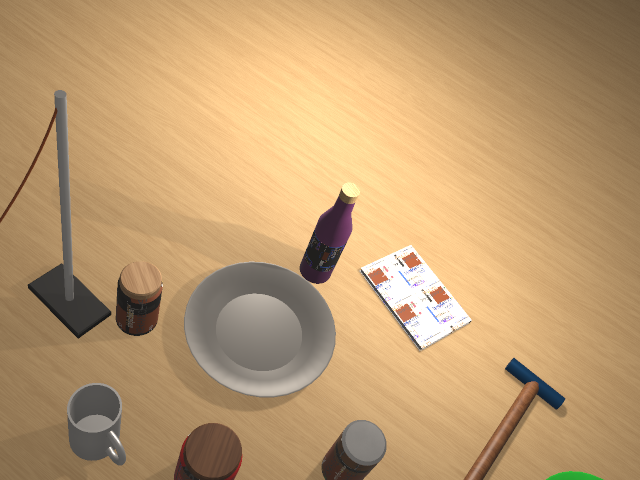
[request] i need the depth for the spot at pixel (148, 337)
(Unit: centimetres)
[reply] Approximately 113.6 cm
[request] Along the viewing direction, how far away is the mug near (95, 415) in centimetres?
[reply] Approximately 103.8 cm
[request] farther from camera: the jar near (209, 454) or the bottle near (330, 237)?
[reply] The bottle
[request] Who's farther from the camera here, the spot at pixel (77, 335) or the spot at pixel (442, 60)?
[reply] The spot at pixel (442, 60)
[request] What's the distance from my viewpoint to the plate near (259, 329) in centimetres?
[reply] Approximately 119.2 cm
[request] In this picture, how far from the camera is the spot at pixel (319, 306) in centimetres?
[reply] Approximately 123.1 cm
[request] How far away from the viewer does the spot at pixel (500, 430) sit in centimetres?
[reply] Approximately 117.2 cm
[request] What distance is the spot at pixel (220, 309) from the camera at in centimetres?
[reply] Approximately 119.4 cm
